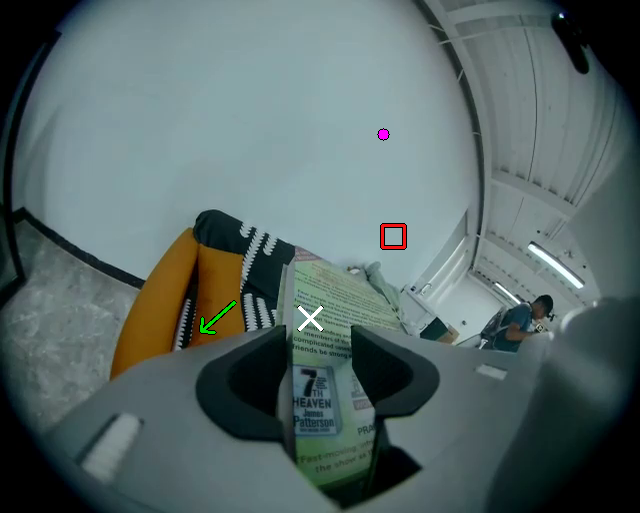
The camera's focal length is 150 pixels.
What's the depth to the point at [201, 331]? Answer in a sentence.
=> The depth at the point at [201, 331] is 12.5 inches.
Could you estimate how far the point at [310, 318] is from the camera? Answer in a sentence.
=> The distance between the camera and the point at [310, 318] comes out to 4.1 inches.
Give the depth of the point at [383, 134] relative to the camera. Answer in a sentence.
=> The image puts the point at [383, 134] at a depth of 26.9 inches.
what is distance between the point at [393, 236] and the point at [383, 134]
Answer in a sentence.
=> Going straight from the point at [393, 236] to the point at [383, 134] covers 29.4 inches.
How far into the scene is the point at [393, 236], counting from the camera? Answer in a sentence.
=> The distance between the camera and the point at [393, 236] comes out to 45.1 inches.
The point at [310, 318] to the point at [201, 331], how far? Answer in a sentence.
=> The estimated distance from the point at [201, 331] to the point at [310, 318] is 16.2 inches.
